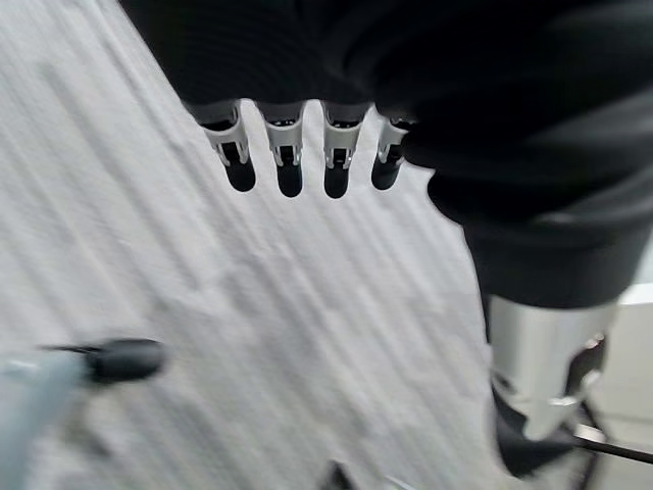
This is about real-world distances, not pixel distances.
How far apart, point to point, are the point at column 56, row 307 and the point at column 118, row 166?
Looks like 25 cm.
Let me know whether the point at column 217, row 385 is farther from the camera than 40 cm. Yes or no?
yes
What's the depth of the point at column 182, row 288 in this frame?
57 cm, roughly.
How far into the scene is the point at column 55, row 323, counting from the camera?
The point at column 55, row 323 sits about 48 cm away.
